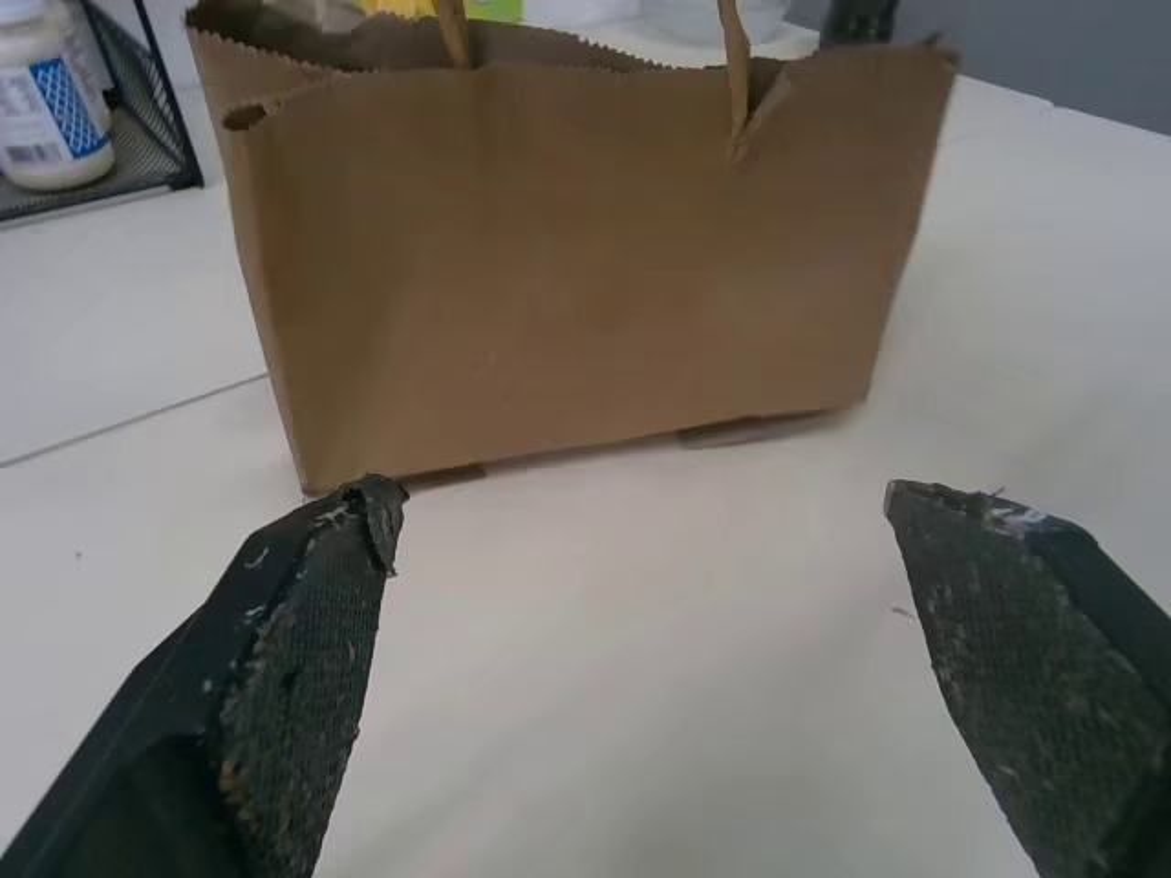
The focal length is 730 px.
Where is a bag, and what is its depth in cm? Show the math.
Position in the image: (522, 238)
Endpoints: (238, 246), (910, 246)
Span in the image = 910 - 238 = 672 px
Real span ≈ 19.4 cm
Depth = focal length · real span / span in the image = 730 · 19.4 / 672 = 21.1 cm
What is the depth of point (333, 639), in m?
0.078
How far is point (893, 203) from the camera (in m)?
0.212
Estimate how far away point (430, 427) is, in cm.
22.6
